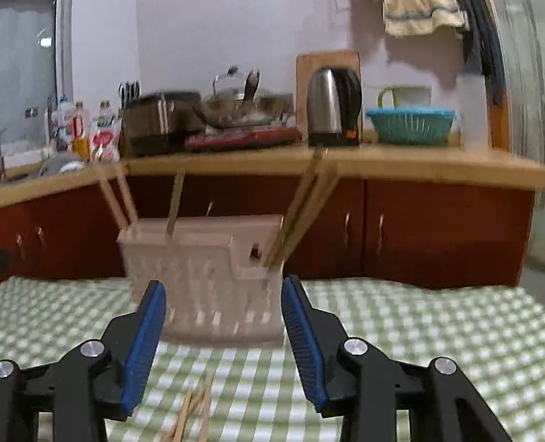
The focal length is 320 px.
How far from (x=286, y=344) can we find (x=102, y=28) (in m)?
1.743

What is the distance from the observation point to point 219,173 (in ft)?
2.535

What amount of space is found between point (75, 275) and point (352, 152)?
2.715 ft

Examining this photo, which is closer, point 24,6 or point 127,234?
point 127,234

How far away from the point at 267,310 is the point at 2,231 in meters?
0.696

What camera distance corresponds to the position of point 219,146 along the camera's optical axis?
88.1 cm

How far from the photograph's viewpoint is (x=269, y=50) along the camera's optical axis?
1194 millimetres

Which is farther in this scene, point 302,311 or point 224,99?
point 224,99

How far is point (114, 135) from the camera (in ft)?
3.706

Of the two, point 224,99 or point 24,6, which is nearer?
point 224,99

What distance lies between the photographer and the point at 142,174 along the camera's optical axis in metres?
0.903

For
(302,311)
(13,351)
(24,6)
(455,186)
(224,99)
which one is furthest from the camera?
(24,6)

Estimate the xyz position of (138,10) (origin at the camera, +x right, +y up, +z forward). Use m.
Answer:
(-0.745, 1.259, 1.436)

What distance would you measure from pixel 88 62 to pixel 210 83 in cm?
66.0

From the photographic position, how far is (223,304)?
34.1 centimetres

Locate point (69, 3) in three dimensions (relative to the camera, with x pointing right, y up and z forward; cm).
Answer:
(-99.1, 113.4, 107.3)

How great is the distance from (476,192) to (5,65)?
188.9 centimetres

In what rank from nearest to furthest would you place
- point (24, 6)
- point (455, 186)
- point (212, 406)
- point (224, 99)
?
point (212, 406), point (455, 186), point (224, 99), point (24, 6)

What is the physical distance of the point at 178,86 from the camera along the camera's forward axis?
57.21 inches

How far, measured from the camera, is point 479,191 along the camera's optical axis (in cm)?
51.3

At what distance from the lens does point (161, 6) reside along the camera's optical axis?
53.49 inches

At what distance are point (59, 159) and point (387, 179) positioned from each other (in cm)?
99.3

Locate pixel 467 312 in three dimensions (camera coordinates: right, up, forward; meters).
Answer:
(0.291, -0.133, 0.384)
